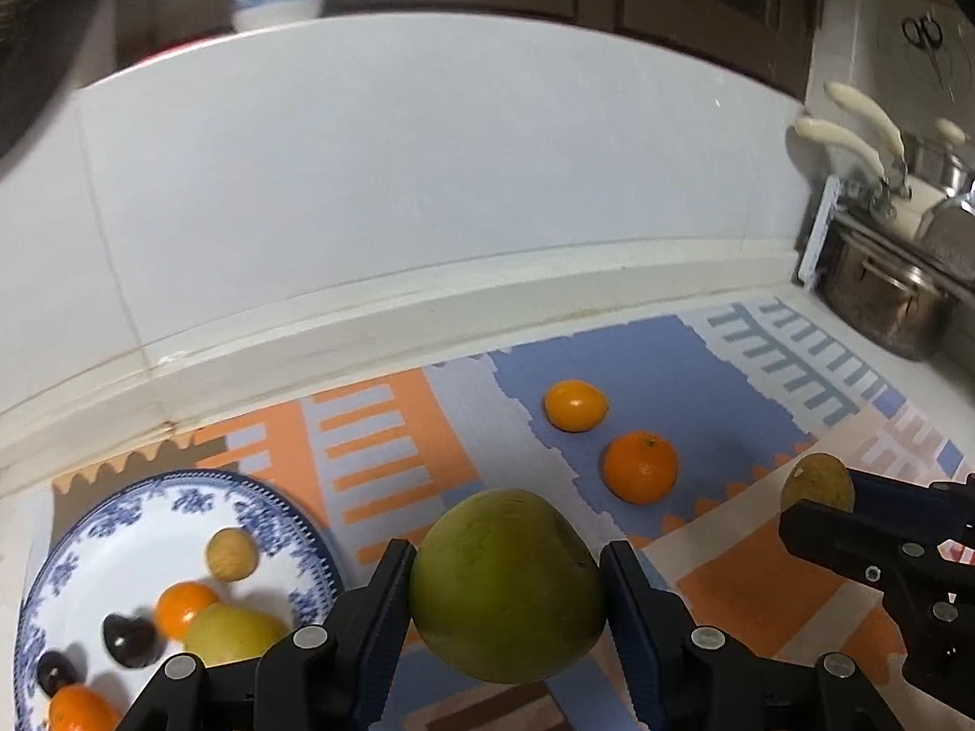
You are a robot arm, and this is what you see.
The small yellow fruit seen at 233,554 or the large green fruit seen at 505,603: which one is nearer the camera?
large green fruit

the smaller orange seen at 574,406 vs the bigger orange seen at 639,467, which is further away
smaller orange

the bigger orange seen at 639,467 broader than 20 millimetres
Yep

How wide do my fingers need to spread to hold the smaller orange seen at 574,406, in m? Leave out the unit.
0.040

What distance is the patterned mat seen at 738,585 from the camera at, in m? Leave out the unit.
0.207

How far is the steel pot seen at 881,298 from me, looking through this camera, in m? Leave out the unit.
0.393

